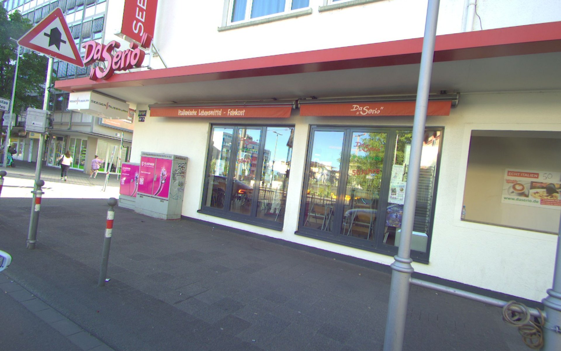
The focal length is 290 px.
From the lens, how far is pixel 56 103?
91.5 ft

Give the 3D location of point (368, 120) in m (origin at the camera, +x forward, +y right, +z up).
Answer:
(5.80, 1.74, 1.21)

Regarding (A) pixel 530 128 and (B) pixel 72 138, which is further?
(B) pixel 72 138

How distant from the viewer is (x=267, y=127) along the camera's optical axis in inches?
278

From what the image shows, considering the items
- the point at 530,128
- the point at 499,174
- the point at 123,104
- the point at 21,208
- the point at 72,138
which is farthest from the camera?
the point at 72,138

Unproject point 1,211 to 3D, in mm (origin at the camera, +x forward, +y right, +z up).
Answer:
(6446, -6271, -602)

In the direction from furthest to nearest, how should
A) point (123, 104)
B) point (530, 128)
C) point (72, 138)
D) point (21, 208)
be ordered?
1. point (72, 138)
2. point (123, 104)
3. point (21, 208)
4. point (530, 128)

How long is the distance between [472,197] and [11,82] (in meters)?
34.0

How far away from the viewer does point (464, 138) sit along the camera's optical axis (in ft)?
16.3

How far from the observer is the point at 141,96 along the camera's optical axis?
8.39 m

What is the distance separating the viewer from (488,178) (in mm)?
6466

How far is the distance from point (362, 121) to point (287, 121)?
174 cm

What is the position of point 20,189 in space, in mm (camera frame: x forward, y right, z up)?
(10629, -9637, -208)

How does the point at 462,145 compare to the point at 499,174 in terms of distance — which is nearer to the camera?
the point at 462,145

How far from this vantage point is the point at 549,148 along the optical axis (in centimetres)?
598

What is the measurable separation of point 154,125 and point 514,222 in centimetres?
977

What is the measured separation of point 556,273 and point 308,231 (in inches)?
161

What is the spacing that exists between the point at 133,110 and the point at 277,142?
303 inches

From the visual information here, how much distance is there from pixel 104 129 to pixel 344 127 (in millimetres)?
25599

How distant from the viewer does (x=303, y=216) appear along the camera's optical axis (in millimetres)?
6420

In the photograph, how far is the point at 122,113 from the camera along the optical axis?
931 cm

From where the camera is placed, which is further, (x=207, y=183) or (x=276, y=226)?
(x=207, y=183)

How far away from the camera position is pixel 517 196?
6169 mm
